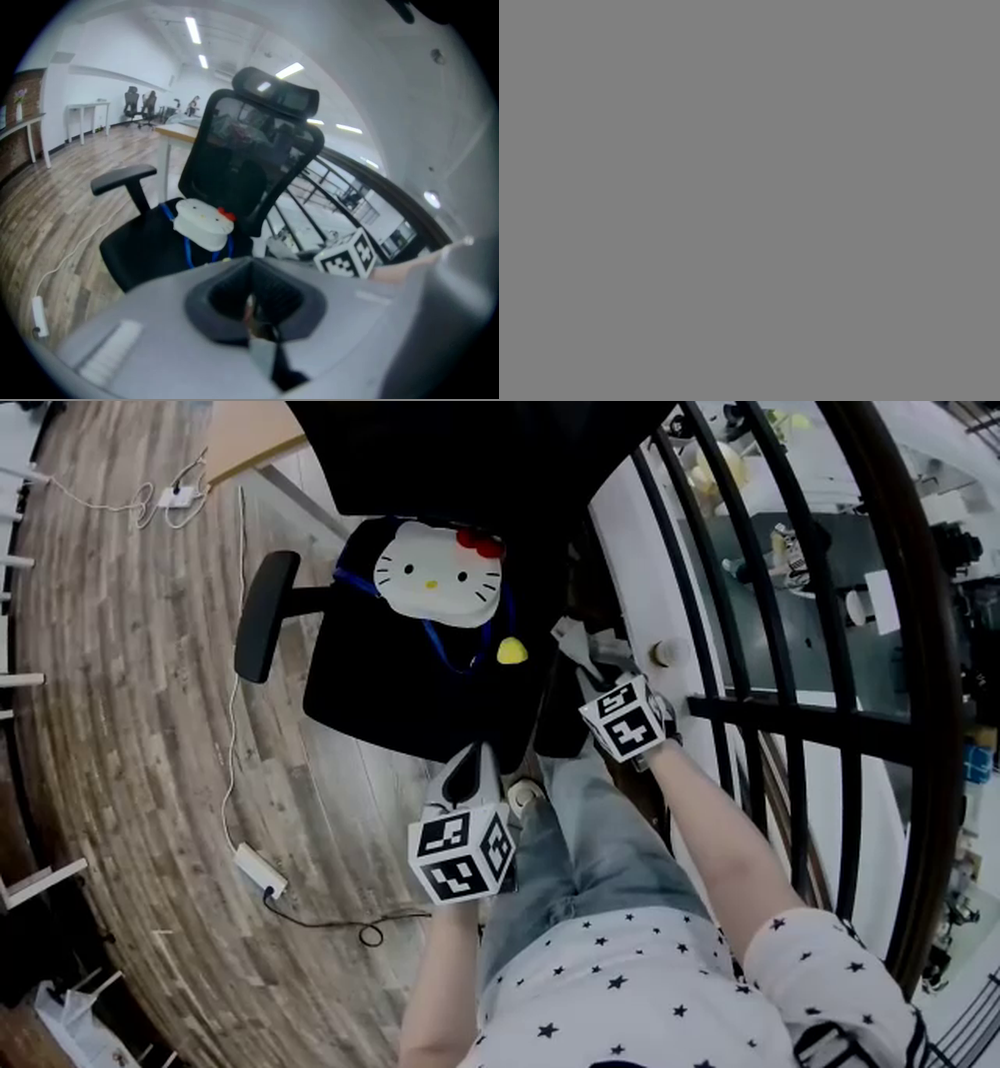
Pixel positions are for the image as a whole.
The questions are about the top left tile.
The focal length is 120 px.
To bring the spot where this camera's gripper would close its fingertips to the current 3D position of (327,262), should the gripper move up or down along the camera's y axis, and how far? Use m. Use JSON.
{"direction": "down", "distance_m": 0.046}

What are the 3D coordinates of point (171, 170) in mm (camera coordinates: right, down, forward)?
(-1117, -429, 1469)

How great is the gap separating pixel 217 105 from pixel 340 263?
25.19 inches

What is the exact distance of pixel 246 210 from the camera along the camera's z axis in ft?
1.62

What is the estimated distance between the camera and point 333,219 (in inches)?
99.45

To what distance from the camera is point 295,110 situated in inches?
14.29

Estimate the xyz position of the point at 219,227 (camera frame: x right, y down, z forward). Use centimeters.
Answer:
(-11.0, 9.5, 39.7)

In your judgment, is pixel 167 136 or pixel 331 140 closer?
pixel 167 136

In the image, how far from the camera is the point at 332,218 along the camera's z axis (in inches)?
101.01

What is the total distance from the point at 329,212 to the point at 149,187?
11.815 feet

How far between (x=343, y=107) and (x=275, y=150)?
4679 mm

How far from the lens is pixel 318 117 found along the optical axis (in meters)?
4.02

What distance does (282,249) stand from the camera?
11.46 inches

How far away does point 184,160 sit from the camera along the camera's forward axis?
1856mm

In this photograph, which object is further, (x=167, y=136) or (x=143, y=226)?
(x=167, y=136)

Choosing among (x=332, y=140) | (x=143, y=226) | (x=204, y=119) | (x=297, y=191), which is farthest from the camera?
(x=332, y=140)

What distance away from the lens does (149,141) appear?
1.93 m

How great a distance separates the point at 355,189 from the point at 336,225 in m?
1.59

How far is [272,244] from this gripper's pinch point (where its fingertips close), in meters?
0.23

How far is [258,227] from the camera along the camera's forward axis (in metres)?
0.51

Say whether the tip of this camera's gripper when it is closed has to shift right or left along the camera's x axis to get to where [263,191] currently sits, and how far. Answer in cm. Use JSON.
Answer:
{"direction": "right", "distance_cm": 4.7}

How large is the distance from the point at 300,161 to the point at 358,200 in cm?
443.8

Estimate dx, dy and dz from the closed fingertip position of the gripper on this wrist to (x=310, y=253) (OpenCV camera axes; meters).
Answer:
(0.143, 0.080, 0.151)

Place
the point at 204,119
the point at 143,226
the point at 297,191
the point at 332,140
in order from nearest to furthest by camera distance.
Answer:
the point at 143,226, the point at 204,119, the point at 297,191, the point at 332,140

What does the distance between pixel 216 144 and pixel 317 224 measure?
2.182 ft

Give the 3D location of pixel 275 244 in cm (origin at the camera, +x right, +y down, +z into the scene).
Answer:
(7.0, 12.4, 31.3)
